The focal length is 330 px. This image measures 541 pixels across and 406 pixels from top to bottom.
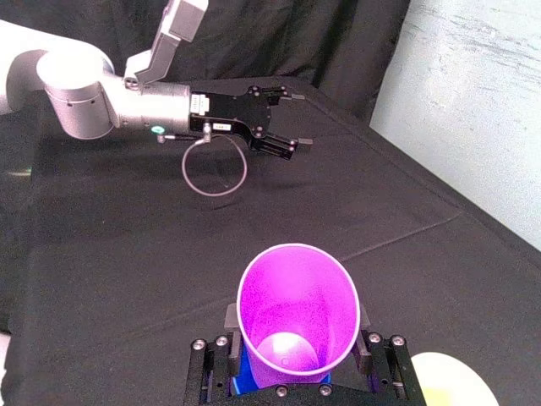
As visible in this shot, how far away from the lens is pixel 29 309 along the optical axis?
312 mm

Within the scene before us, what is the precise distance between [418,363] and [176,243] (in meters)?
0.281

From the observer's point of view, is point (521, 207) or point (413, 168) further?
point (521, 207)

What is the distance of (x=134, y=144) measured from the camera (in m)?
0.550

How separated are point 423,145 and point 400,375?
2.916 ft

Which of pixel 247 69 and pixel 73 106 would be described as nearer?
pixel 73 106

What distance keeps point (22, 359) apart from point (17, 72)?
284 mm

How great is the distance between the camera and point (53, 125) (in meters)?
0.565

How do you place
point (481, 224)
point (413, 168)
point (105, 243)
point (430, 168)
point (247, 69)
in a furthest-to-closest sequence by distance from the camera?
point (430, 168), point (247, 69), point (413, 168), point (481, 224), point (105, 243)

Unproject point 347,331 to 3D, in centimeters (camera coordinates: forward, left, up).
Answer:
(16.2, -3.6, -6.1)

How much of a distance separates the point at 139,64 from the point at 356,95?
0.654 meters

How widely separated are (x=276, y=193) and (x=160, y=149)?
21.3 centimetres

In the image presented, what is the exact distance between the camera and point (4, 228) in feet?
2.747

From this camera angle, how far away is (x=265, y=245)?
410 mm

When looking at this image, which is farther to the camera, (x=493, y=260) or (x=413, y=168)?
(x=413, y=168)

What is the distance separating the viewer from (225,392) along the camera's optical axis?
0.133 metres

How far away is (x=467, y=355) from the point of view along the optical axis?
325mm

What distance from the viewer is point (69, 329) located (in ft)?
0.989

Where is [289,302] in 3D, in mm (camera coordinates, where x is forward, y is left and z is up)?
(191, -9, -54)

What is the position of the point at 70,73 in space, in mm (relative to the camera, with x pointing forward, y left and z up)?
(332, 205, 136)

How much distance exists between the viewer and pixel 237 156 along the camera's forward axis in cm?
55.5

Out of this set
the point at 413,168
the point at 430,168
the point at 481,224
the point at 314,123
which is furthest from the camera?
the point at 430,168

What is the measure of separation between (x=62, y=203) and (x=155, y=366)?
0.263m
